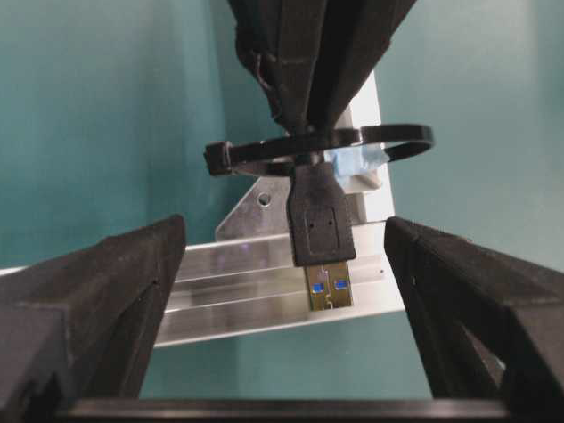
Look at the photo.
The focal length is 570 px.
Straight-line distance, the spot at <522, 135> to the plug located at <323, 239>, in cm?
Roughly 12.5 cm in a straight line.

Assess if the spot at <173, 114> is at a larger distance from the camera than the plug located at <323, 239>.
Yes

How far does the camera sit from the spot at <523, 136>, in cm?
The camera is 23.2 cm from the spot at <523, 136>.

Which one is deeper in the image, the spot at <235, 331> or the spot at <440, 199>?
I think the spot at <440, 199>.

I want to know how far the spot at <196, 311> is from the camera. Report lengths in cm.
Maybe 17.7 cm.

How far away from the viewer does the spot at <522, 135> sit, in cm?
Looks like 23.2 cm.

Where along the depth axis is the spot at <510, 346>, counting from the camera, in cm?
9.3 cm from the camera.

